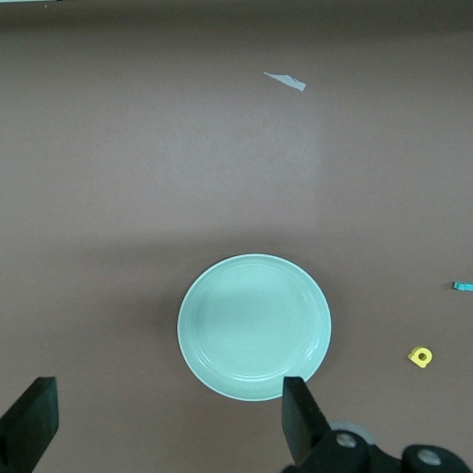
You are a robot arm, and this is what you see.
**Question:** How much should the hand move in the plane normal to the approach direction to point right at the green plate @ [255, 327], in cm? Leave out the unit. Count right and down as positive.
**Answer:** 9.1, 8.5

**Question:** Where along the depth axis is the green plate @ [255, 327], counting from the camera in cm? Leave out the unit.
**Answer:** 51.3

